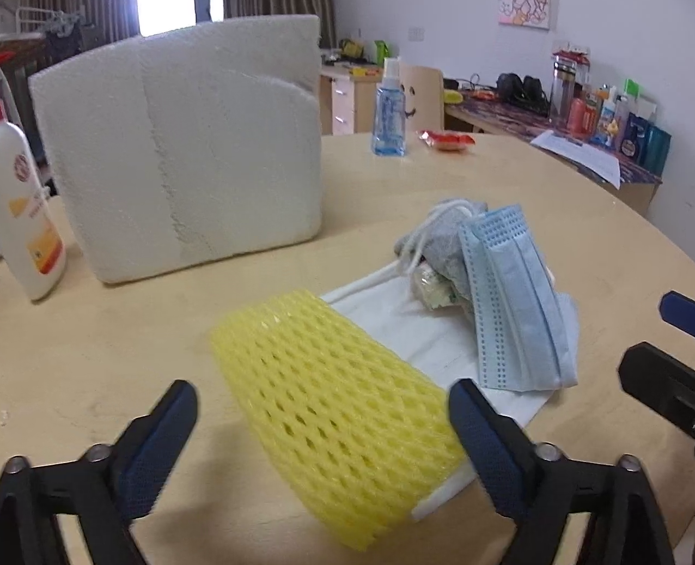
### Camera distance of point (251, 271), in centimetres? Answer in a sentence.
From the viewpoint of this photo, point (251, 271) is 22.1 centimetres away.

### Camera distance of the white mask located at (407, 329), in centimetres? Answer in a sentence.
From the viewpoint of this photo, the white mask located at (407, 329) is 18.0 centimetres away.

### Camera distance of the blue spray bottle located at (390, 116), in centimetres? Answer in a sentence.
From the viewpoint of this photo, the blue spray bottle located at (390, 116) is 38.1 centimetres away.

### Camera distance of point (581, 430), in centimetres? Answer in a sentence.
From the viewpoint of this photo, point (581, 430) is 13.1 centimetres away.

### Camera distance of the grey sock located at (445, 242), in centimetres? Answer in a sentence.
From the viewpoint of this photo, the grey sock located at (445, 242) is 16.6 centimetres away.

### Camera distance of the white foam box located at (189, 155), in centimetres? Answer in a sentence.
From the viewpoint of this photo, the white foam box located at (189, 155) is 17.1 centimetres away.

